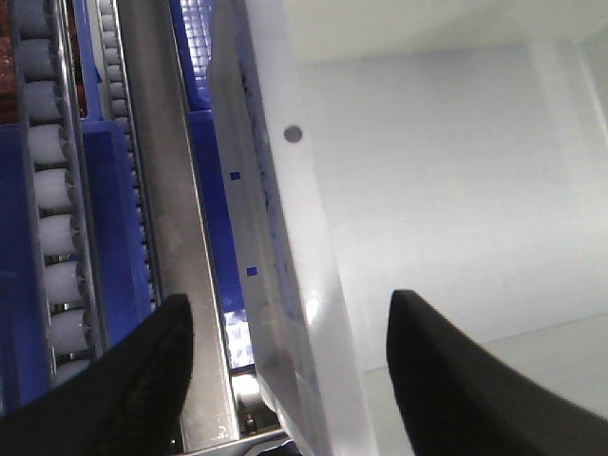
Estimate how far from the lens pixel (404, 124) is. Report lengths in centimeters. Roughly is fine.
roughly 42 centimeters
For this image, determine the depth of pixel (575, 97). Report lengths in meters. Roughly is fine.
roughly 0.46 meters
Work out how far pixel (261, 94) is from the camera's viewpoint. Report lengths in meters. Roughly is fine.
roughly 0.17 meters
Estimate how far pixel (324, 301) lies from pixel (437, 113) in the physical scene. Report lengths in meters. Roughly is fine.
roughly 0.31 meters
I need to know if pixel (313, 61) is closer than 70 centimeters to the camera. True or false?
true
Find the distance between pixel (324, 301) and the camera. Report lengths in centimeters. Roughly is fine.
roughly 17 centimeters
